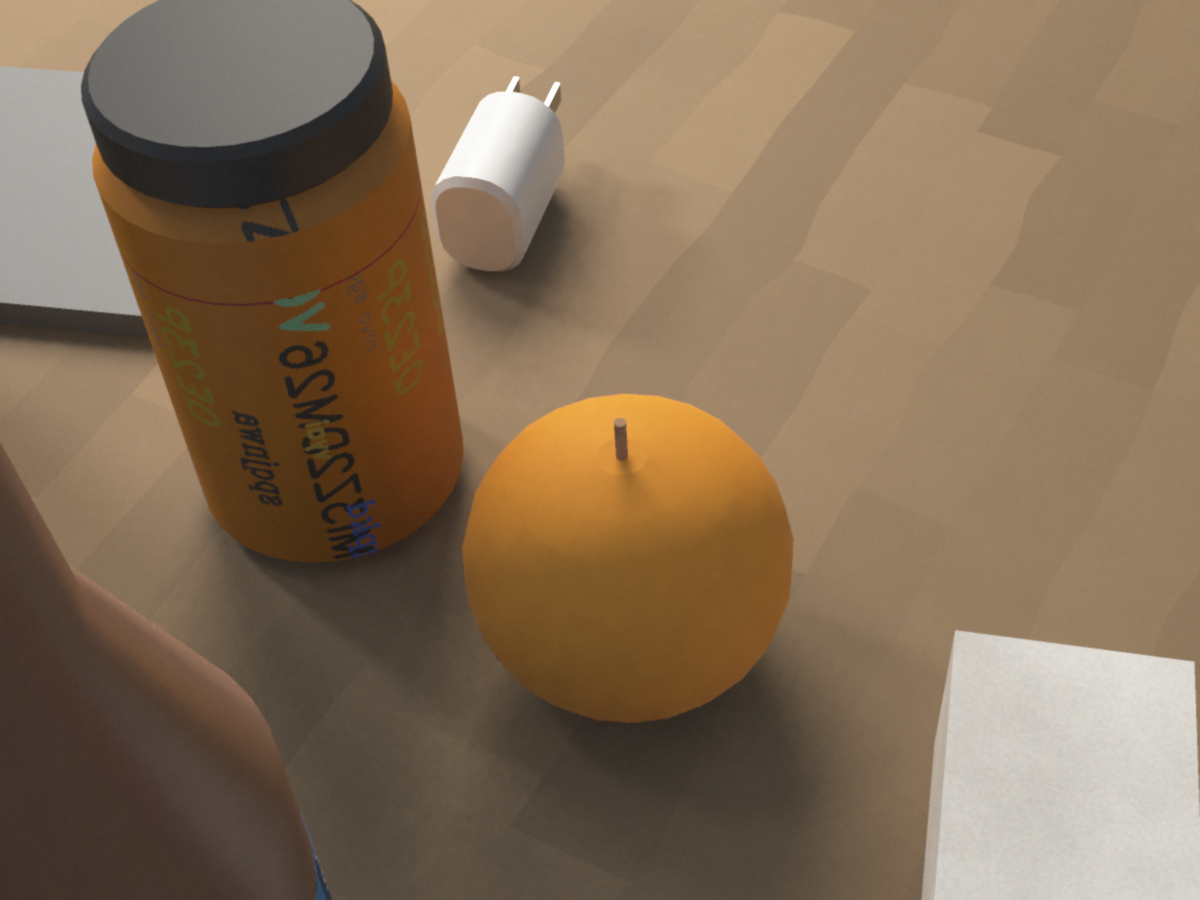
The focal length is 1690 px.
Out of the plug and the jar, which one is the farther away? The plug
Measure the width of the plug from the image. ~3.2 centimetres
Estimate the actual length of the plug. ~5.1 centimetres
